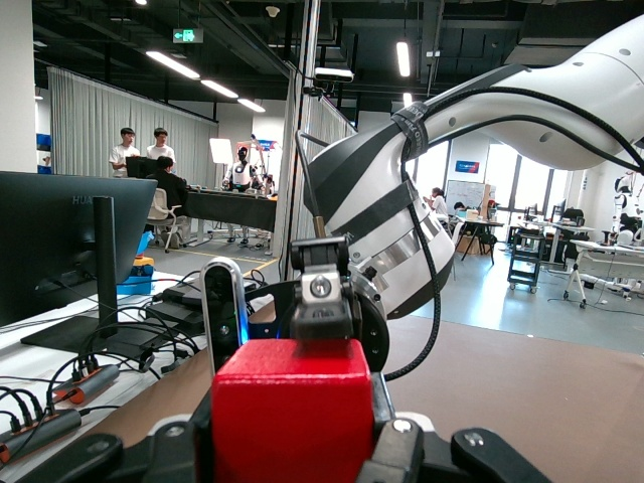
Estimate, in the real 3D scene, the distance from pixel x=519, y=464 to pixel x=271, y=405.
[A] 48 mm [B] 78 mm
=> [B]
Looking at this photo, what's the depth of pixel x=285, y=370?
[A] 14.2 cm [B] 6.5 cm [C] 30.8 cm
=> [A]
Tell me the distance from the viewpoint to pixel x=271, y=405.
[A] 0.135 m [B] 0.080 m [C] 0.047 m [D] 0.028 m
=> [A]
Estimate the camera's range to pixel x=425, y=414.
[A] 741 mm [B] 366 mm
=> [A]
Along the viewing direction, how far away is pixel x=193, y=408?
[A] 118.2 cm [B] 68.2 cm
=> [B]
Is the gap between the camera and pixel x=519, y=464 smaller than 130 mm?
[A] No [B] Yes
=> [B]
